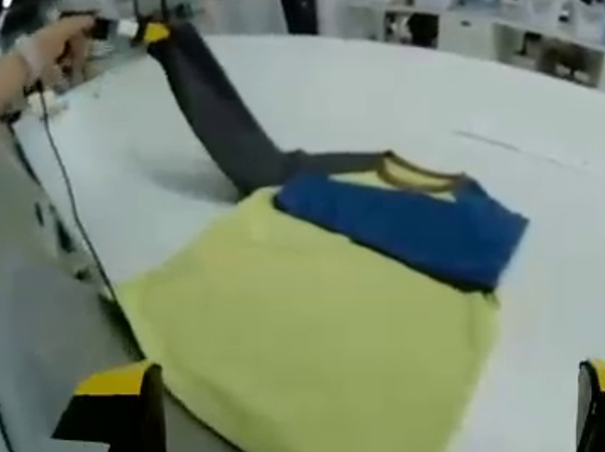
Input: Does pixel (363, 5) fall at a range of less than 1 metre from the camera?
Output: no
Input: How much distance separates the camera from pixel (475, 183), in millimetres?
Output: 455 millimetres
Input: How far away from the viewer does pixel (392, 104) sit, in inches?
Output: 28.3 inches
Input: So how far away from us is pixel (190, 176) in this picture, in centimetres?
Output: 57.2 centimetres
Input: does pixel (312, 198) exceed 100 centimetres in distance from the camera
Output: no
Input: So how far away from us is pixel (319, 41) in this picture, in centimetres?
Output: 130.7 centimetres
